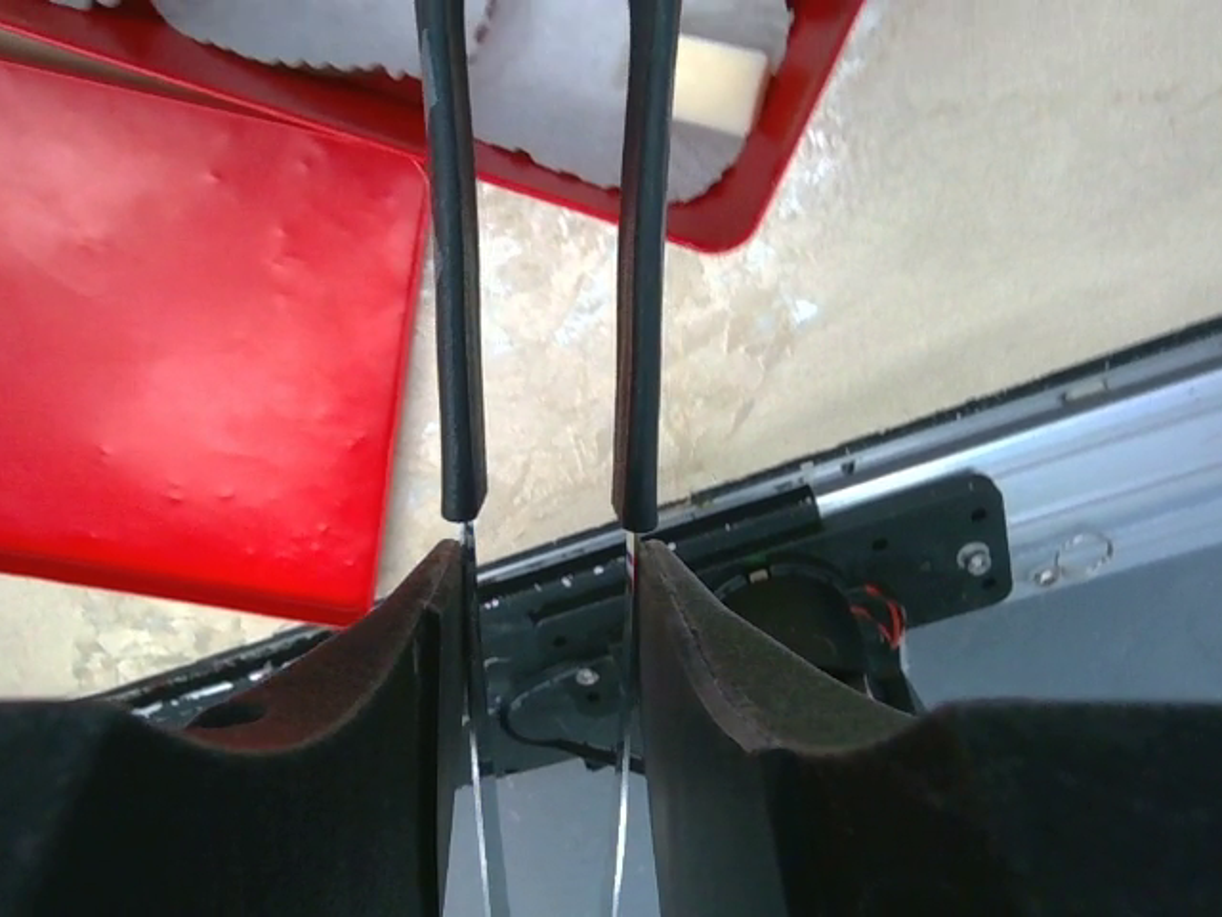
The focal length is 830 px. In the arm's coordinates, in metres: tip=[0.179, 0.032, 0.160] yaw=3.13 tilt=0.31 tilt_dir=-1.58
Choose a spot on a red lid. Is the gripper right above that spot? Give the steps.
Red lid: pixel (77, 272)
Spot straight below the gripper: (558, 262)
Offset right in the image ≈ -0.159 m
Offset up in the image ≈ 0.001 m
Image right, in the arm's axes = (cos(yaw), sin(yaw)) = (cos(3.13), sin(3.13)) = (-1.000, 0.012)
Image up, in the arm's axes = (-sin(yaw), cos(yaw)) = (-0.012, -1.000)
Move = offset right * image right + offset up * image up = -0.159 * (-1.000, 0.012) + 0.001 * (-0.012, -1.000) = (0.159, -0.003) m
Goal = tip + move = (0.179, 0.032) + (0.159, -0.003) = (0.338, 0.029) m
Distance to move = sqrt(0.159^2 + (-0.003)^2) = 0.159 m
Lined up (within 0.02 m)? 0.159 >= 0.02, so no
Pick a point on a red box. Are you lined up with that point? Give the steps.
Red box: pixel (363, 106)
Spot straight below the gripper: (558, 262)
Offset right in the image ≈ -0.052 m
Offset up in the image ≈ 0.055 m
Image right, in the arm's axes = (cos(yaw), sin(yaw)) = (cos(3.13), sin(3.13)) = (-1.000, 0.012)
Image up, in the arm's axes = (-sin(yaw), cos(yaw)) = (-0.012, -1.000)
Move = offset right * image right + offset up * image up = -0.052 * (-1.000, 0.012) + 0.055 * (-0.012, -1.000) = (0.051, -0.056) m
Goal = tip + move = (0.179, 0.032) + (0.051, -0.056) = (0.230, -0.024) m
Distance to move = sqrt(0.051^2 + (-0.056)^2) = 0.076 m
Lined up (within 0.02 m)? 0.076 >= 0.02, so no
